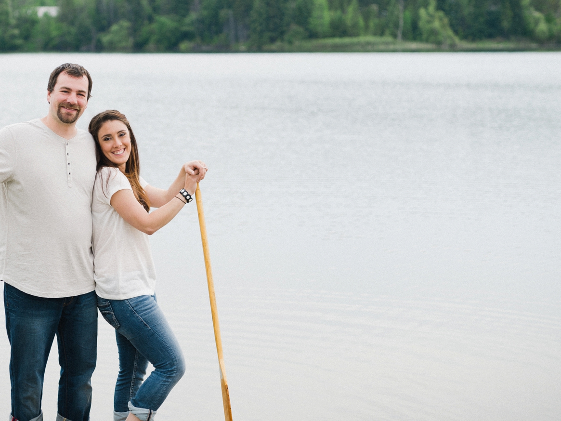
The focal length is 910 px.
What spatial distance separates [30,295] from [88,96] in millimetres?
987

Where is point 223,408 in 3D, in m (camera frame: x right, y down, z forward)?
(-0.34, 1.16, 5.41)

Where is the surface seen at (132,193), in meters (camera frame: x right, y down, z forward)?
(-0.69, -0.08, 4.24)

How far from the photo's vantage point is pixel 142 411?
14.7 ft

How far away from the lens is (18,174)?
416cm

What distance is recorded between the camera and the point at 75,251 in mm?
4248

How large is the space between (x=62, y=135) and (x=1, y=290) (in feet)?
12.9

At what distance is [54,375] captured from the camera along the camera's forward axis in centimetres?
580

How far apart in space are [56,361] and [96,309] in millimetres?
1834

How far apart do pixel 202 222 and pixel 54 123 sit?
885 millimetres

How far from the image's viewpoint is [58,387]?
5.43 meters

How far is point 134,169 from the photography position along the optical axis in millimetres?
4503

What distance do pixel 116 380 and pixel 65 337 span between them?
38.6 inches

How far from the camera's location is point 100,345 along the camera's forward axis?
653 centimetres

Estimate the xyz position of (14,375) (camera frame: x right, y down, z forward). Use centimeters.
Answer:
(-128, 80, 435)

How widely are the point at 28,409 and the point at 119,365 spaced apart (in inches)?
25.9

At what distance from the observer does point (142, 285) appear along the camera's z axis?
434 centimetres

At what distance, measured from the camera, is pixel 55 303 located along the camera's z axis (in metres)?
4.27
